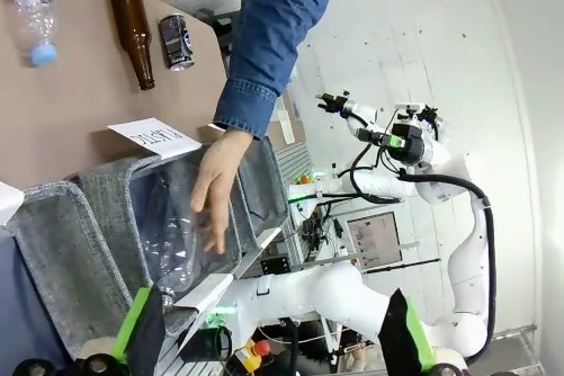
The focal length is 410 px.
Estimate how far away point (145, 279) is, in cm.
44.8
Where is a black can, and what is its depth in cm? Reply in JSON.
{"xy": [178, 42], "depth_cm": 77.3}
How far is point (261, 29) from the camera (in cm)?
53.7
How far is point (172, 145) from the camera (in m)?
0.567
